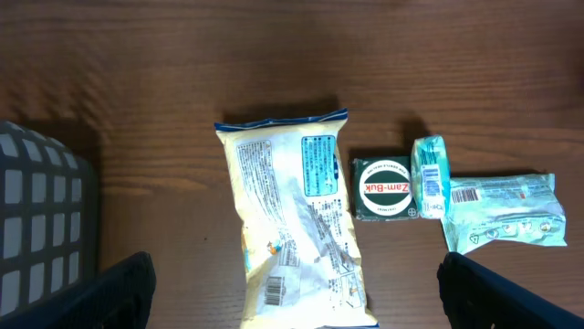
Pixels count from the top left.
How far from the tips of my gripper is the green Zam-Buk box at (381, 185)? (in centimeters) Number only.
22.1

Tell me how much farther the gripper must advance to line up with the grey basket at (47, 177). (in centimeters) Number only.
13.4

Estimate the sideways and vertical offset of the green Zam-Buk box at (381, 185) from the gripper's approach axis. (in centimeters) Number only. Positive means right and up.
(8.8, -7.7)

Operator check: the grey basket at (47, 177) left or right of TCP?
left

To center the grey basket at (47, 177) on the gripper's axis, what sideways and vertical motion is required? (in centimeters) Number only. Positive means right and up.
(-19.5, -3.9)

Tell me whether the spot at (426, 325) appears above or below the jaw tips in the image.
below

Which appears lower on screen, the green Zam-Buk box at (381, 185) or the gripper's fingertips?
the gripper's fingertips

